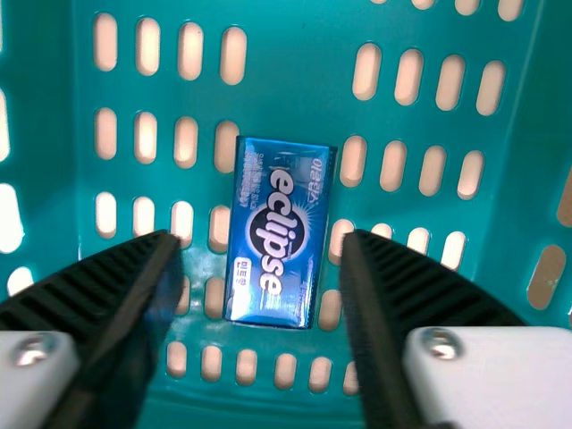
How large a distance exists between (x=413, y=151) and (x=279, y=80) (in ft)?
0.217

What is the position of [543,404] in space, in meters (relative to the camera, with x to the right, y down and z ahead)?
(0.040, 0.030, 0.054)

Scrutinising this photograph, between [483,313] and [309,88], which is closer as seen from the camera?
[483,313]

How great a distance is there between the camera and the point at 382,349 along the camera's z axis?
72 mm

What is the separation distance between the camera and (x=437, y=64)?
5.75 inches

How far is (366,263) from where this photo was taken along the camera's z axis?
4.11 inches

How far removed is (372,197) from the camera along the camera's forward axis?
159mm

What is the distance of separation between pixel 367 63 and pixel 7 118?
0.138 metres

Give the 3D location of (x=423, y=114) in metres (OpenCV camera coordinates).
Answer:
(0.059, -0.041, 0.151)

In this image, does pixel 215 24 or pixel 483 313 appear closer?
pixel 483 313

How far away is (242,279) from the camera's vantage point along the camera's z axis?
14.5 centimetres

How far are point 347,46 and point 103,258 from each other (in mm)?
122

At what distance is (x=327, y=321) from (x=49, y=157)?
144 mm

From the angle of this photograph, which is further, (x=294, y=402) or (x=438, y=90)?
(x=294, y=402)

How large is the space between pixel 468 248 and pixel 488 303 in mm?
90

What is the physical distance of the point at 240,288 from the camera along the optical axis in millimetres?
145

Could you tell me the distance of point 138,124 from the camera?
0.500 feet

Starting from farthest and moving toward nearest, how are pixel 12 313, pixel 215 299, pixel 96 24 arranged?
pixel 215 299 → pixel 96 24 → pixel 12 313

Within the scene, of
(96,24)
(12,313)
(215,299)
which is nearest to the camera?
(12,313)

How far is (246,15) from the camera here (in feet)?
0.466

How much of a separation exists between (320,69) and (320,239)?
72 mm

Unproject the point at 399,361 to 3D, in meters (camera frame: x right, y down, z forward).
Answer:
(0.022, 0.030, 0.068)

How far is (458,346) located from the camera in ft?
0.211
